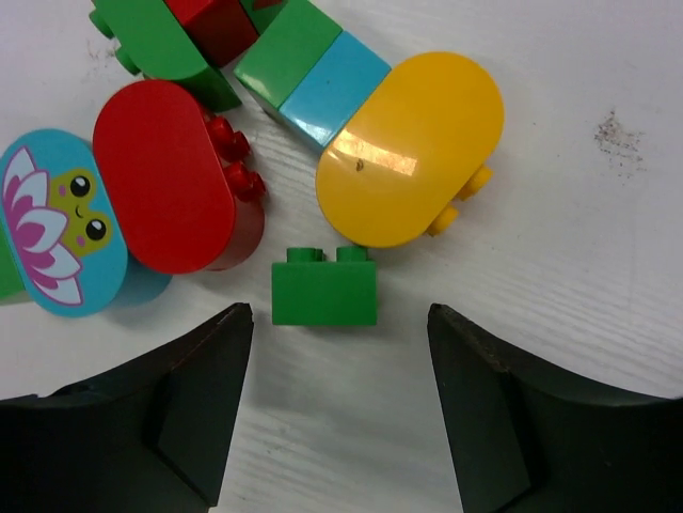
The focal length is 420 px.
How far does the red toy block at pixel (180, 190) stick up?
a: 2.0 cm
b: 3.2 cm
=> b
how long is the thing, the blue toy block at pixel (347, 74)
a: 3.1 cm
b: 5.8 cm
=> a
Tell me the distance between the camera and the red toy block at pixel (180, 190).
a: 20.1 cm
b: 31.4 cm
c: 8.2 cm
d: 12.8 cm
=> d
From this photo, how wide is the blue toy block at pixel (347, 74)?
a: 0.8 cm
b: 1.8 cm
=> b
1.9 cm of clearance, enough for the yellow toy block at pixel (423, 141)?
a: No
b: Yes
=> a
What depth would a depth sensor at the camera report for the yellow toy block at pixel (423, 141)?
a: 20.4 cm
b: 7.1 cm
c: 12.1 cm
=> c
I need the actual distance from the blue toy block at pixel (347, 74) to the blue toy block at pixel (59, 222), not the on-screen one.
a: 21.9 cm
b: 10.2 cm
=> b
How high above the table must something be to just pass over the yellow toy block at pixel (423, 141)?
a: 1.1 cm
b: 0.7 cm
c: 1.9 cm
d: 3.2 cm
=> d
